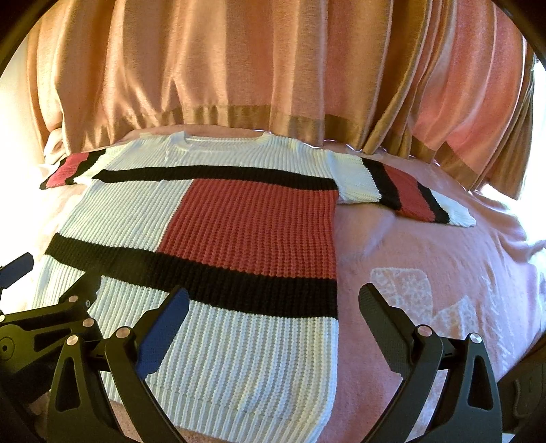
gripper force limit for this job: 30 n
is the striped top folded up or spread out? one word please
spread

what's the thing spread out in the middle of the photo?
it's a striped long-sleeved knit top.

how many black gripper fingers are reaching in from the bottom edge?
there are two black gripper fingers.

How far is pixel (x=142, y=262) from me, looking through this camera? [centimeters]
21.8 cm

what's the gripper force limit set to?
the gripper force limit is 30 n.

